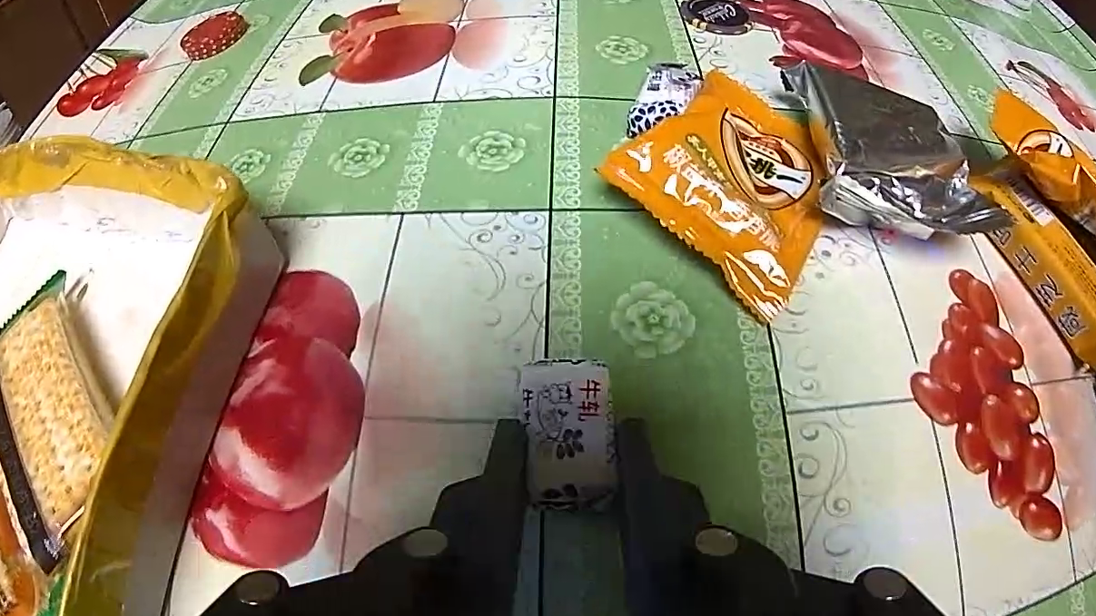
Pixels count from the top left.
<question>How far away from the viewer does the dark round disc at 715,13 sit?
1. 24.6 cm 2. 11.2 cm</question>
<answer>1</answer>
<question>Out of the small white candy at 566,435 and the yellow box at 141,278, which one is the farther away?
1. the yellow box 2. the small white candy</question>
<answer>1</answer>
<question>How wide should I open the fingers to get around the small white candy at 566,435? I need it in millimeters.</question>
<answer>18 mm.</answer>
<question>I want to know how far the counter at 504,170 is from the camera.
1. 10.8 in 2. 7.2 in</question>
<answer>2</answer>
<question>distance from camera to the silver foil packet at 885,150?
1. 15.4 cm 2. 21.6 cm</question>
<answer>1</answer>
